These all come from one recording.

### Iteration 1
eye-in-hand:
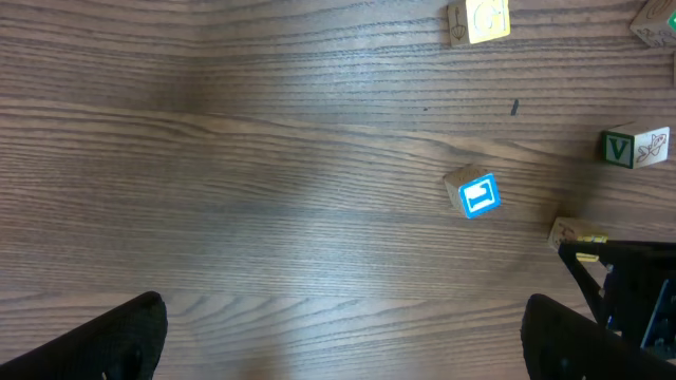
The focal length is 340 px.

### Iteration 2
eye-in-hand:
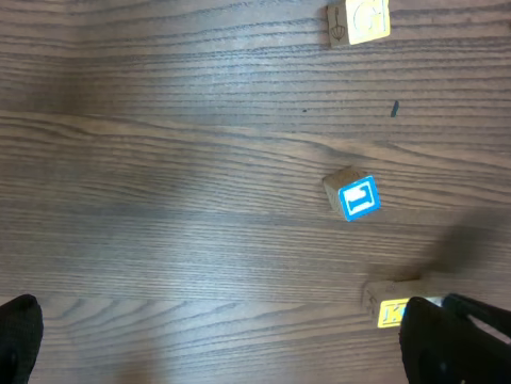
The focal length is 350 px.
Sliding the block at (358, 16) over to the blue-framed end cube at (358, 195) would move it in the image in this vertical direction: down.
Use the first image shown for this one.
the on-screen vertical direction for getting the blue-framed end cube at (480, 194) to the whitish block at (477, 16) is up
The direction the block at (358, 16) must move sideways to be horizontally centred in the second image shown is left.
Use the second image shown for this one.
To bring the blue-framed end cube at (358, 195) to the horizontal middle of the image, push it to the left.
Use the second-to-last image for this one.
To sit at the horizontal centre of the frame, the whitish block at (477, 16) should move left.
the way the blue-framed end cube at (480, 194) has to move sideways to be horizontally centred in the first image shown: left.
